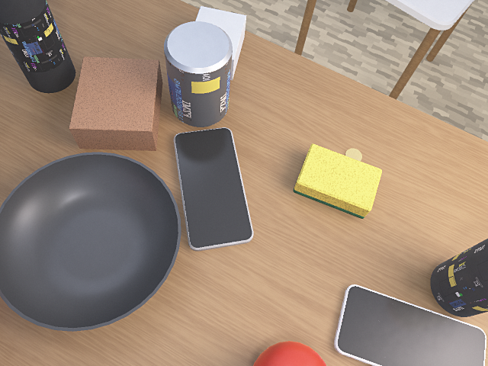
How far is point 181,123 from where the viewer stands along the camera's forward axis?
0.541 m

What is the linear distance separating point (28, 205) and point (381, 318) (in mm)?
393

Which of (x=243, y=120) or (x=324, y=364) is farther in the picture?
(x=243, y=120)

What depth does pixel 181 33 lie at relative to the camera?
0.461 metres

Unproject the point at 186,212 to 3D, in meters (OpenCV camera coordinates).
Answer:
(-0.065, 0.033, 0.481)

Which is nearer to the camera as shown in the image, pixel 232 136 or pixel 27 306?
pixel 27 306

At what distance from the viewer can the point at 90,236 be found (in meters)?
0.464

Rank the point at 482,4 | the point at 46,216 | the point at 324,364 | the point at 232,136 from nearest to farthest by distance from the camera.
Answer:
1. the point at 324,364
2. the point at 46,216
3. the point at 232,136
4. the point at 482,4

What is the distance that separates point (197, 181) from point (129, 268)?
12.4cm

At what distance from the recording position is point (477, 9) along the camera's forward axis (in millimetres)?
1820

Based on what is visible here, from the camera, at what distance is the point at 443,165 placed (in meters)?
0.543

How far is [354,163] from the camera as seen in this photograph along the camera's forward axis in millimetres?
501

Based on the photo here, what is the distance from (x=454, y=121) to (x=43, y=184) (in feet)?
4.874

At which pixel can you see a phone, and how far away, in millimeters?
(403, 333), 440 millimeters

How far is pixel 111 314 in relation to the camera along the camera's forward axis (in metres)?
0.410

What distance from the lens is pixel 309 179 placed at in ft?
1.599

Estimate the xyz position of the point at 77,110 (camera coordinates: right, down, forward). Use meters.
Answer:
(-0.190, -0.083, 0.484)

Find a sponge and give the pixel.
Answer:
(338, 181)

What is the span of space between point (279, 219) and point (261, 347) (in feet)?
0.461
